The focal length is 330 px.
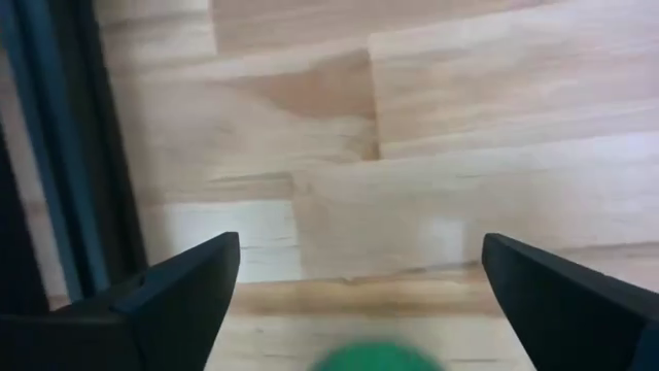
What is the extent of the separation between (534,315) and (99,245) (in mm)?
145

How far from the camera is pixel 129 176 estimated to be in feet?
0.450

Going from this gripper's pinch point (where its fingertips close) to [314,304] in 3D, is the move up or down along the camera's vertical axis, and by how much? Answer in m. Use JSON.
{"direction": "down", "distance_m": 0.028}

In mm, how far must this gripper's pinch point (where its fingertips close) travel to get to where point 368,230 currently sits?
19

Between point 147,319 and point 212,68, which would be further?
point 212,68

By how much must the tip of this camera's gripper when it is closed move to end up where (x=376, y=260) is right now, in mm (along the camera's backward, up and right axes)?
(-20, -8, 7)

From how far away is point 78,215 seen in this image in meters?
0.122

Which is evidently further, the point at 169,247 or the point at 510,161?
the point at 169,247

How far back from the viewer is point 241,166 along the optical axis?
0.431ft

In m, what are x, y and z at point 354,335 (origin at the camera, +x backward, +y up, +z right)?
(-0.136, -0.060, 0.009)

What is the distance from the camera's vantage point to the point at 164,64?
0.129 meters

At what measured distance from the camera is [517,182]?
11.8cm

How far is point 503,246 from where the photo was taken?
0.096 meters

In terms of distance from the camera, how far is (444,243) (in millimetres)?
125

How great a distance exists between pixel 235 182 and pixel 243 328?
0.063 m

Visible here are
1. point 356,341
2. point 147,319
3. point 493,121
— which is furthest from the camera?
point 356,341

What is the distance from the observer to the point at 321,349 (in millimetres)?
139

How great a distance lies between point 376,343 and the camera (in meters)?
0.135

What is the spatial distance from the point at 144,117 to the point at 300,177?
0.224 ft

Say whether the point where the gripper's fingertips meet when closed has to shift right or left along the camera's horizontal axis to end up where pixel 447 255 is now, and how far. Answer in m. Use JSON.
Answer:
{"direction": "right", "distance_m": 0.033}

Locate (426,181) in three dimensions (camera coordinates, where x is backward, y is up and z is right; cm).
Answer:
(-12.2, 0.3, 3.5)

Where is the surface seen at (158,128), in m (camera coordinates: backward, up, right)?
(-0.134, 0.025, -0.070)

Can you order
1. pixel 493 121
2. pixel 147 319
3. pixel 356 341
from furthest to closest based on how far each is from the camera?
pixel 356 341
pixel 493 121
pixel 147 319

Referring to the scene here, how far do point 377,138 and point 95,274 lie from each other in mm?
119

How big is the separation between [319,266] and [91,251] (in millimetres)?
87

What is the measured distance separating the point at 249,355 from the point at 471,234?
10.6 centimetres
